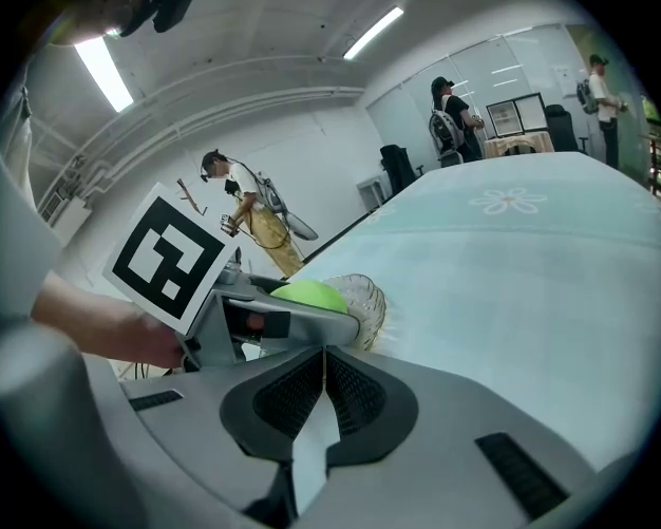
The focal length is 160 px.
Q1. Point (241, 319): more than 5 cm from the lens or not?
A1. yes

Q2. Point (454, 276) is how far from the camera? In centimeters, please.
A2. 15.9 cm

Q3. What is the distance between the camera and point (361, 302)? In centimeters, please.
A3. 19.3 cm

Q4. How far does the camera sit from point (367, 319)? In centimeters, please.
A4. 16.8 cm

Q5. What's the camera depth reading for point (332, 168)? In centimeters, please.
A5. 309.0 cm

